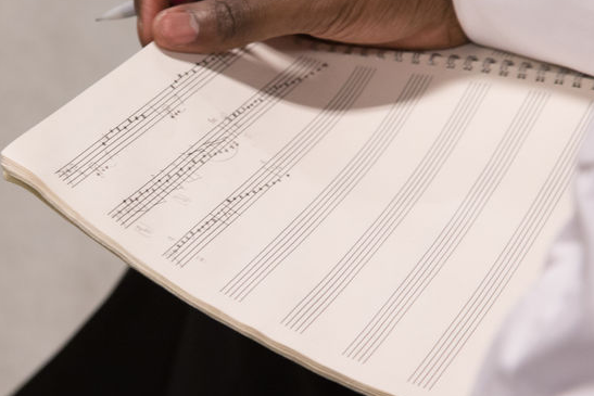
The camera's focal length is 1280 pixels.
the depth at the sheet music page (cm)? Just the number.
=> 55.9
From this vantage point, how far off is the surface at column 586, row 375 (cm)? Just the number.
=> 44.9
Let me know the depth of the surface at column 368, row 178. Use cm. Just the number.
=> 56.6
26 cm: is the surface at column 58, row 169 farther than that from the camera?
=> Yep.
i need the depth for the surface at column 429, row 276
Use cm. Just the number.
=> 53.2
